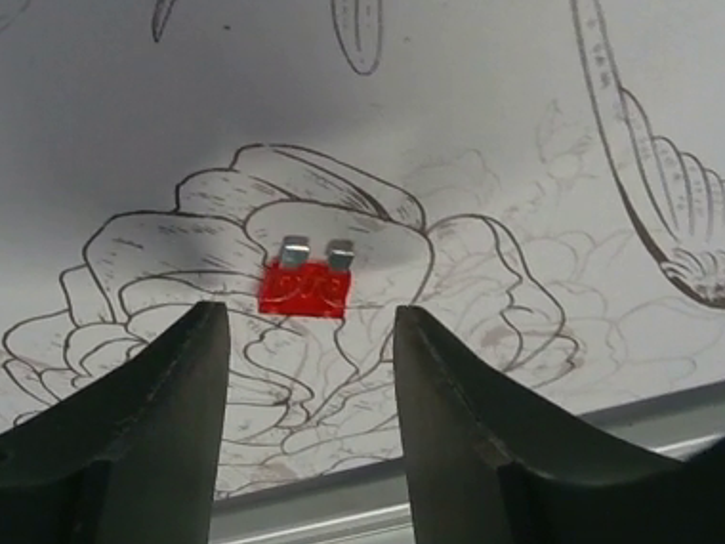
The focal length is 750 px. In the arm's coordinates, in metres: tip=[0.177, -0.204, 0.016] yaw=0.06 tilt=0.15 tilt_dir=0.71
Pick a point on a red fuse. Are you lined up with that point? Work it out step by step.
Red fuse: at (302, 287)
Where the gripper would land: (282, 283)
Offset right in the image ≈ 0.005 m
Offset up in the image ≈ -0.002 m
Image right, in the arm's axes = (cos(yaw), sin(yaw)) = (cos(0.06), sin(0.06)) = (0.998, 0.060)
Image up, in the arm's axes = (-sin(yaw), cos(yaw)) = (-0.060, 0.998)
Move = offset right * image right + offset up * image up = 0.005 * (0.998, 0.060) + (-0.002) * (-0.060, 0.998) = (0.005, -0.002) m
New position = tip + move = (0.177, -0.204) + (0.005, -0.002) = (0.182, -0.206) m
Length of the move = sqrt(0.005^2 + (-0.002)^2) = 0.005 m
Lined up (within 0.02 m)? 0.005 < 0.02, so yes
